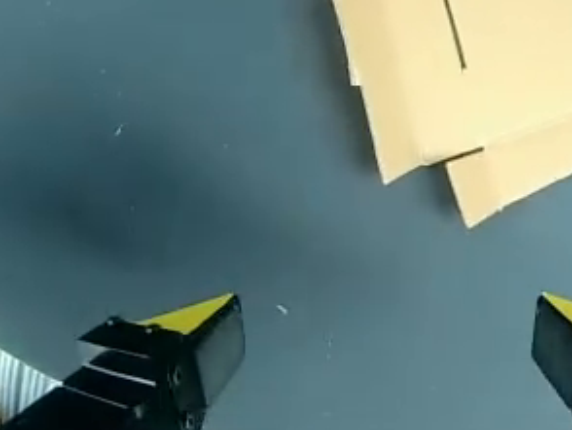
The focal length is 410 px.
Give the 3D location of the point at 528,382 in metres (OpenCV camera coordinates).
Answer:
(0.165, 0.129, 0.242)

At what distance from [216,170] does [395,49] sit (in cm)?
10.9

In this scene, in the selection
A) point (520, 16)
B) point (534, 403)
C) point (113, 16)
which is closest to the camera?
point (113, 16)

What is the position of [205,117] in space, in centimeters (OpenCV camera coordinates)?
(-3.7, -4.2, 17.7)

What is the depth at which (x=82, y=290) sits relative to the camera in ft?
0.561

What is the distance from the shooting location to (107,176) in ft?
0.557

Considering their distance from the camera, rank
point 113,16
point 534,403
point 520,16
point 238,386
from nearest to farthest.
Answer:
point 113,16 → point 238,386 → point 520,16 → point 534,403

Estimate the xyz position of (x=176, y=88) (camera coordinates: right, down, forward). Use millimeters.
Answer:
(-51, -54, 173)

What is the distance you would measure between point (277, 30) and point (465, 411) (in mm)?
253

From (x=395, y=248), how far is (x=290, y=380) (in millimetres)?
88

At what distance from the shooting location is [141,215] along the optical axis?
0.175 metres

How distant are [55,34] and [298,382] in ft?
0.668

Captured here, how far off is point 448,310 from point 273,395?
4.27 inches

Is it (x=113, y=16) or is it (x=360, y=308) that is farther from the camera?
(x=360, y=308)

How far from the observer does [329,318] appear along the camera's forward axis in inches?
7.86

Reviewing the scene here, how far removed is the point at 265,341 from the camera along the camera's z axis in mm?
193

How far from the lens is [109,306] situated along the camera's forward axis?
0.573 ft

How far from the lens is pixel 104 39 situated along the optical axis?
0.162 m

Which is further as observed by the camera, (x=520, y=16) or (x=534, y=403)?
(x=534, y=403)

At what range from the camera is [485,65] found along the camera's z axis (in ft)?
0.688

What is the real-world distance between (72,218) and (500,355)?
25.7 centimetres

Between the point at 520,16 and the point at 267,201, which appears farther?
the point at 520,16

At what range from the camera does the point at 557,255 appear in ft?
0.780
